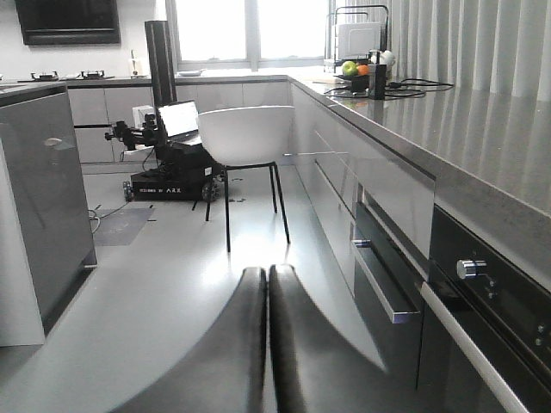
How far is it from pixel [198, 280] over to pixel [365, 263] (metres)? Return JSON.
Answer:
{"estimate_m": 0.97}
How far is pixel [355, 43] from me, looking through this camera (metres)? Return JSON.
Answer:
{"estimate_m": 2.97}
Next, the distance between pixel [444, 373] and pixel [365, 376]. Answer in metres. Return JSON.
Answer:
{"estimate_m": 0.94}
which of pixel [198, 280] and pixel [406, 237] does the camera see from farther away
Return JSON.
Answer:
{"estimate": "pixel [198, 280]"}
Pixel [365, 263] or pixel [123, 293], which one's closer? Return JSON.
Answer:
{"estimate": "pixel [365, 263]"}
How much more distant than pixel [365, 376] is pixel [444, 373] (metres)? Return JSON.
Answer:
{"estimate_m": 0.80}
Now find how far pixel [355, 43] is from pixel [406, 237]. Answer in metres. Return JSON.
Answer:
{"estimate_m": 2.27}
